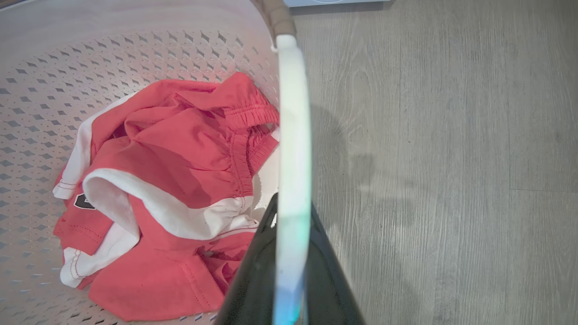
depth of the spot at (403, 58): 415 mm
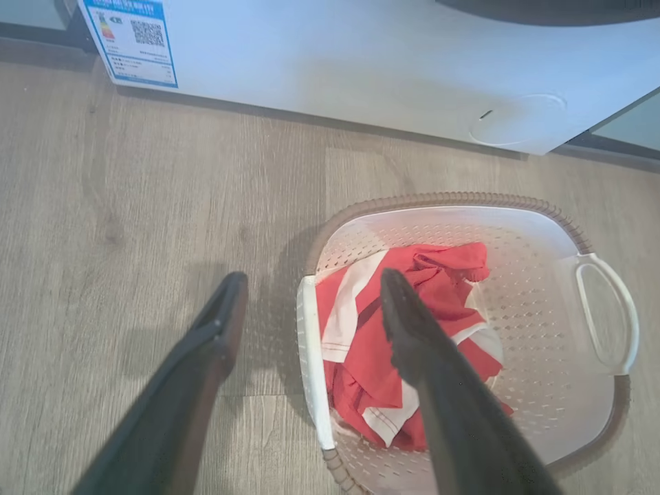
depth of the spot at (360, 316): 344 mm
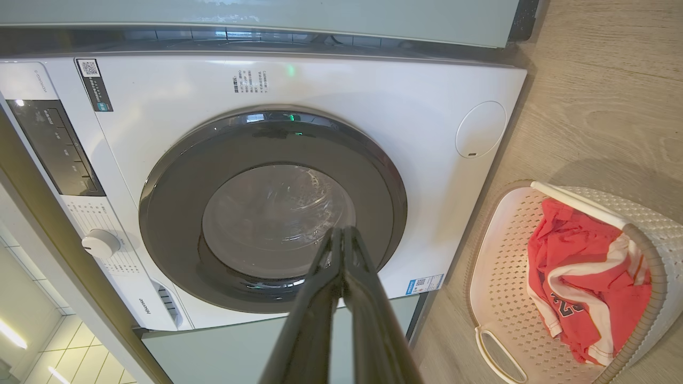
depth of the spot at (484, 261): 469 mm
